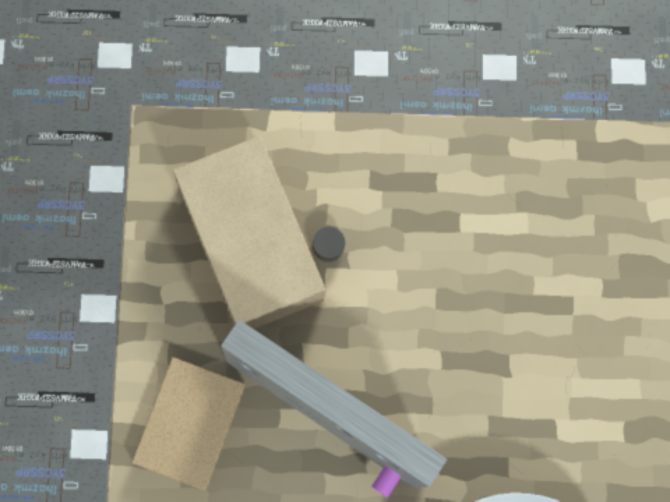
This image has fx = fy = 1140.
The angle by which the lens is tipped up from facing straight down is 12°.
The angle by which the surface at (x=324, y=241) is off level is 0°.
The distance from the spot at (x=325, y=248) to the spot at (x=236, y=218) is 9.0 cm.
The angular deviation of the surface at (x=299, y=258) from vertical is 90°.
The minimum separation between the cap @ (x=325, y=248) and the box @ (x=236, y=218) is 0.9 cm.
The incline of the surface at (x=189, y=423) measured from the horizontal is 0°.
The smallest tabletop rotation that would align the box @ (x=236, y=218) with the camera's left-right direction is 67°.
